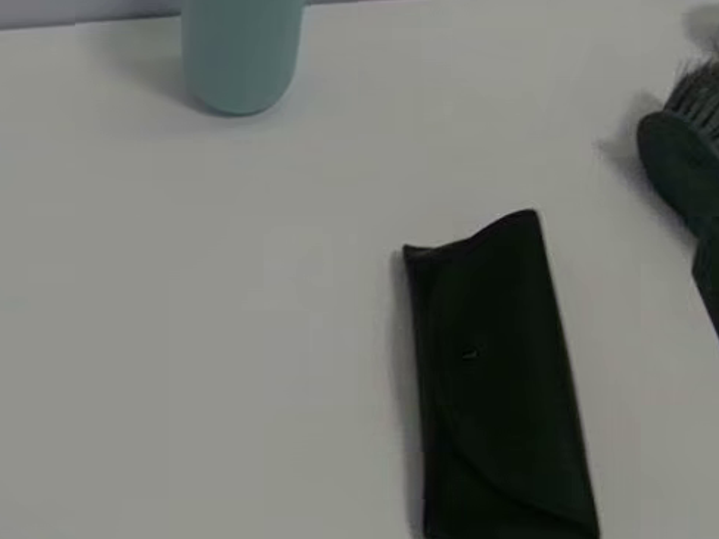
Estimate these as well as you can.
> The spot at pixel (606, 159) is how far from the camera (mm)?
583 millimetres.
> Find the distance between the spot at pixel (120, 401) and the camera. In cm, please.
43.8 centimetres.
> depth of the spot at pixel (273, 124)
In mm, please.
568 millimetres.
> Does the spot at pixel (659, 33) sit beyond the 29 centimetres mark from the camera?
Yes.
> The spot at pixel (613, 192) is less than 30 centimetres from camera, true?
No.
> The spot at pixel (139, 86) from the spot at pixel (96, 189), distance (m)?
0.088 metres.
